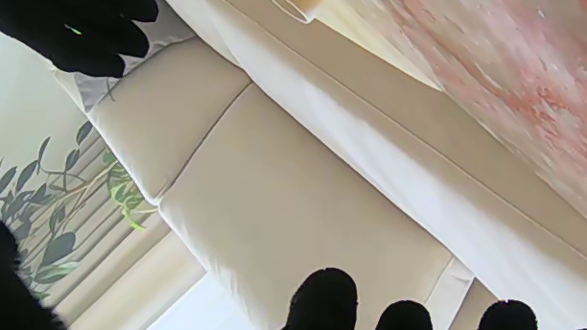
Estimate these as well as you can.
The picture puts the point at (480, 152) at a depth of 56.1 centimetres.
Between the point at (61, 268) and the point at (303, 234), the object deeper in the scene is the point at (61, 268).
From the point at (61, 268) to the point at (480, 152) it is 54.4 centimetres.
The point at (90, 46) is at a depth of 31.5 centimetres.
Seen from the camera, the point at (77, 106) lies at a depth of 81.2 centimetres.
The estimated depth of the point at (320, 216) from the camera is 61.1 centimetres.
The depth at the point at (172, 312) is 63.3 centimetres.
